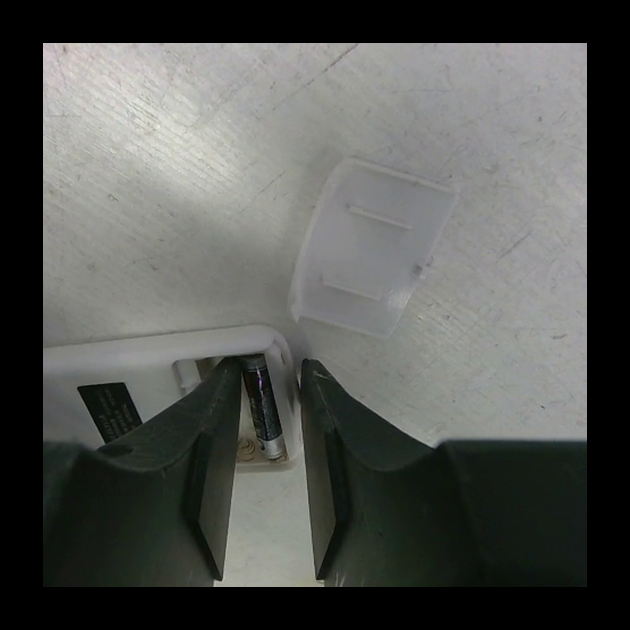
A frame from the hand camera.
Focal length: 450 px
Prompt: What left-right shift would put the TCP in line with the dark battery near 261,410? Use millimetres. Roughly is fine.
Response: 3 left

